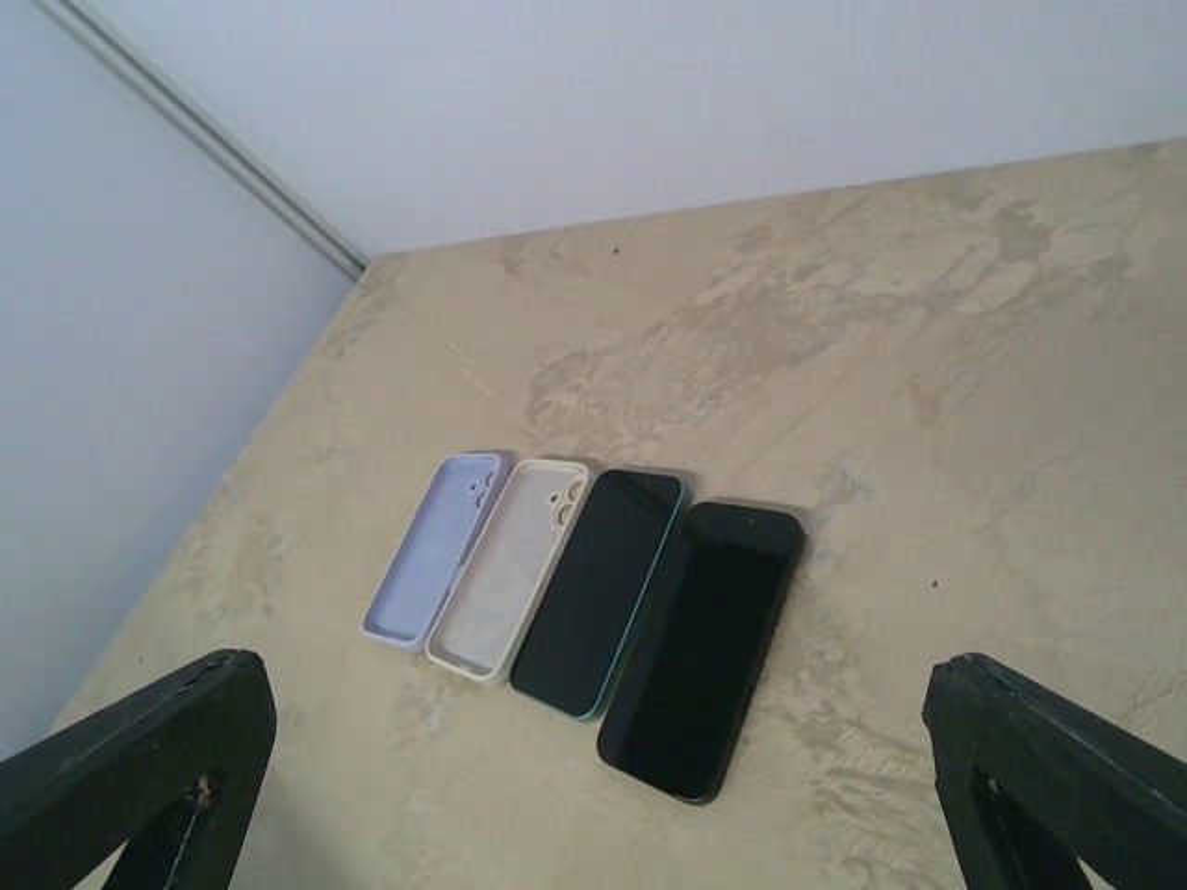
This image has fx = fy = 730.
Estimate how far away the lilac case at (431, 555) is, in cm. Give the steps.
Actual span ≈ 15.2 cm
Edges: (388, 643), (482, 453)
Span in the image = sqrt((482 - 388)^2 + (643 - 453)^2) = 212 px
Depth = focal length * actual span / span in the image = 730 * 15.2 / 212 = 52.3 cm
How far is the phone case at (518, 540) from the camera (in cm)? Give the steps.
Actual span ≈ 15.3 cm
Edges: (460, 674), (553, 460)
Span in the image = sqrt((553 - 460)^2 + (674 - 460)^2) = 233 px
Depth = focal length * actual span / span in the image = 730 * 15.3 / 233 = 47.9 cm
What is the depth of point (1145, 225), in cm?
35.5
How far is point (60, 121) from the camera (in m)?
0.739
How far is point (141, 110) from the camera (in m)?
0.786
